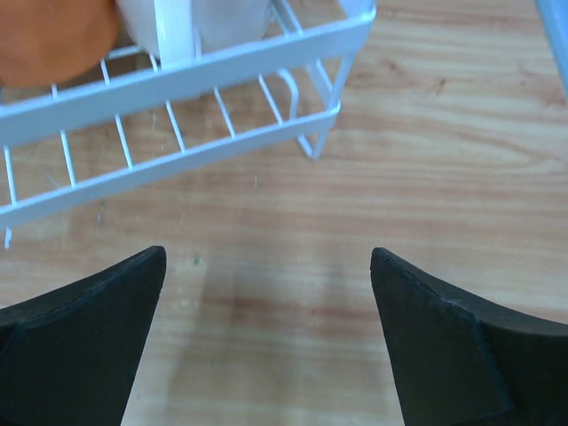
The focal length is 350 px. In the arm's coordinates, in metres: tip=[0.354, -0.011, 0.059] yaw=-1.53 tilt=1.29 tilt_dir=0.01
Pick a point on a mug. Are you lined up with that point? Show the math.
Mug: pixel (161, 26)
Where the gripper would land, going straight down: (261, 281)
Offset right in the image: about -0.045 m
Offset up in the image: about 0.078 m
Image right, in the arm's axes = (cos(yaw), sin(yaw)) = (cos(-1.53), sin(-1.53)) = (0.041, -0.999)
Image up, in the arm's axes = (-sin(yaw), cos(yaw)) = (0.999, 0.041)
Move = offset right * image right + offset up * image up = -0.045 * (0.041, -0.999) + 0.078 * (0.999, 0.041) = (0.076, 0.048) m
Target = tip + move = (0.354, -0.011) + (0.076, 0.048) = (0.430, 0.037) m
Length of the move = sqrt(0.076^2 + 0.048^2) = 0.090 m
Lined up (within 0.02 m)? 0.090 >= 0.02, so no
